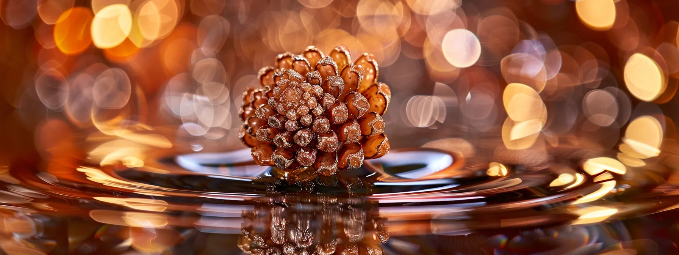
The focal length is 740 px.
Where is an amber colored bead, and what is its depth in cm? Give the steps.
Pixel: (316, 112)
Endpoints: (241, 127), (390, 98)
Size in the image = sqrt((390 - 241)**2 + (127 - 98)**2) = 152 px
True size ~ 2.4 cm
Distance = focal length * true size / size in the image = 740 * 2.4 / 152 = 11.7 cm
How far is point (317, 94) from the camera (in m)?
0.116
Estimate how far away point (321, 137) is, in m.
0.116
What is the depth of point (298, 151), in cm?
11.7
